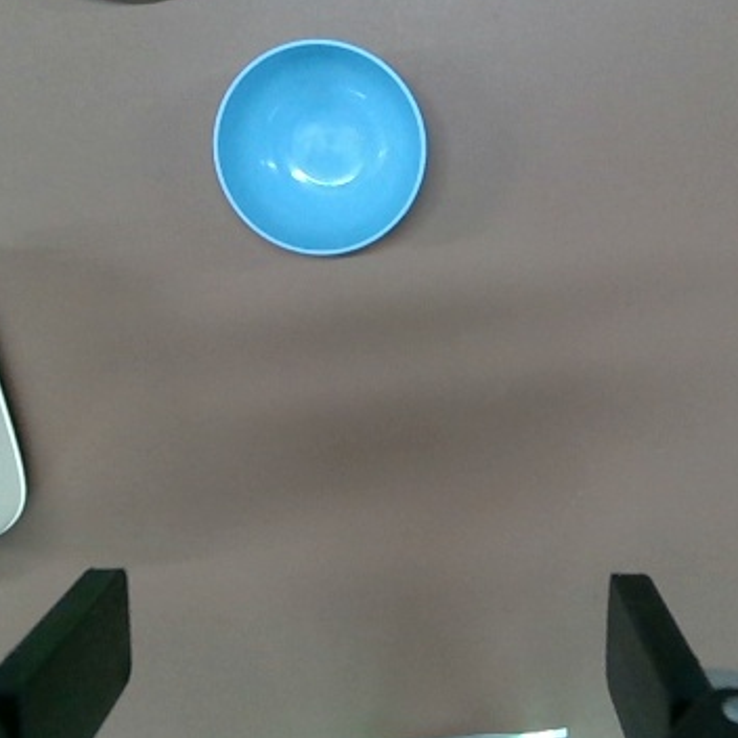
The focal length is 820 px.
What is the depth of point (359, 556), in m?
0.633
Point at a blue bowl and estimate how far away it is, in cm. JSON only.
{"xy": [317, 137], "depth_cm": 55.1}
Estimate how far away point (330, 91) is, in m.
0.540
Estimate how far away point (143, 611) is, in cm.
64.4
